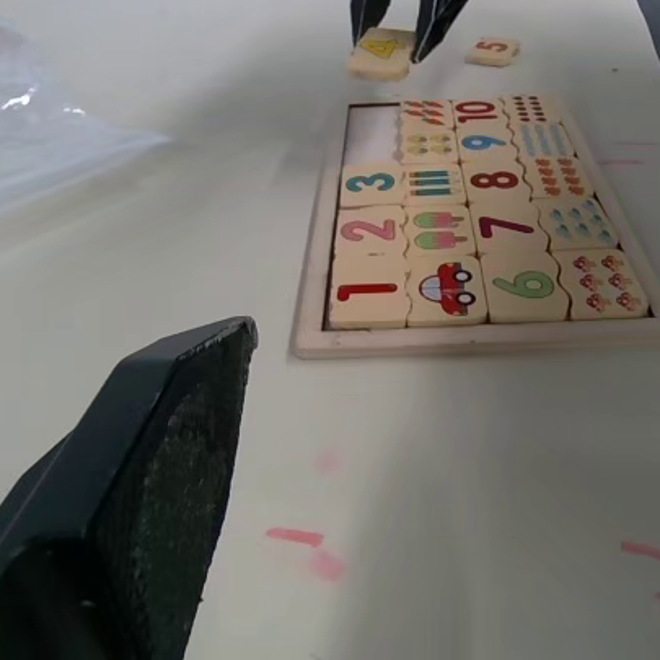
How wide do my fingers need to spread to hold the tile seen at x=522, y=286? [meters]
0.027 meters
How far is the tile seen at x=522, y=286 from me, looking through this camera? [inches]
9.1 inches
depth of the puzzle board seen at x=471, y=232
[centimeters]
25.7 centimeters
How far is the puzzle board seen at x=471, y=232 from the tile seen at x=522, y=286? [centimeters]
3.7 centimeters
